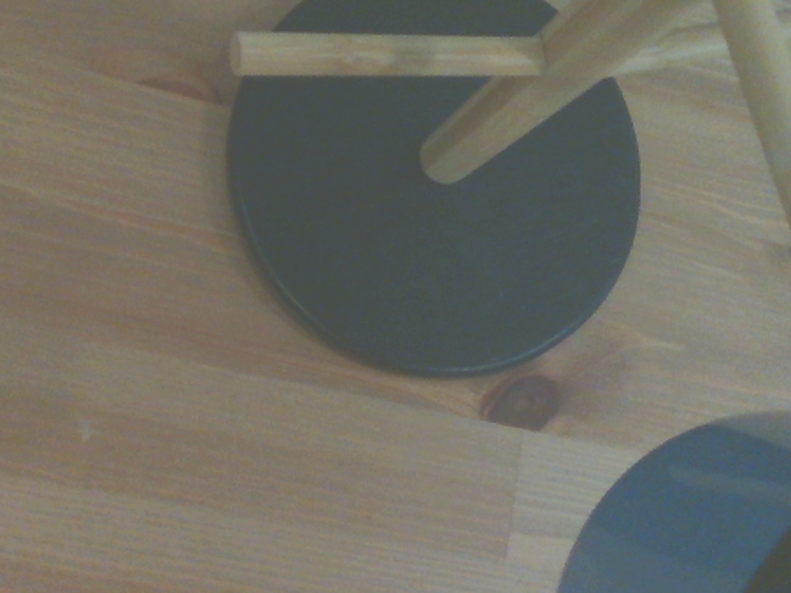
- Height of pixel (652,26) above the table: 18.0 centimeters
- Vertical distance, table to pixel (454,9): 1.6 centimeters
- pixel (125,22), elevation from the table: 0.0 centimeters
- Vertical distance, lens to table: 37.5 centimeters
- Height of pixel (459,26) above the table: 1.6 centimeters
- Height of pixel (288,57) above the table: 15.4 centimeters
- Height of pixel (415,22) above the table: 1.7 centimeters
